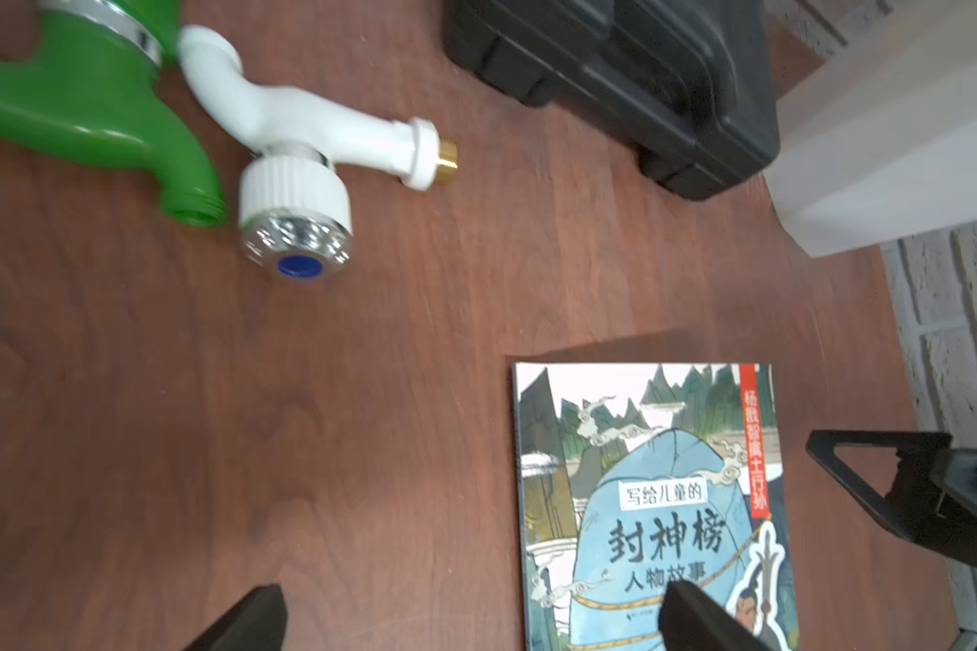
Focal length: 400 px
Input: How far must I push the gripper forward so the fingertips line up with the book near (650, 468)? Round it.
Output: 12 cm
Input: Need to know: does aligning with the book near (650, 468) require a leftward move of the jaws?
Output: No
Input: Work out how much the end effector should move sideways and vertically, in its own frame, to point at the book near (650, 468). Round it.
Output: 10 cm to the right; 7 cm down
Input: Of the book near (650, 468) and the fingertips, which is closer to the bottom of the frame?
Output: The fingertips
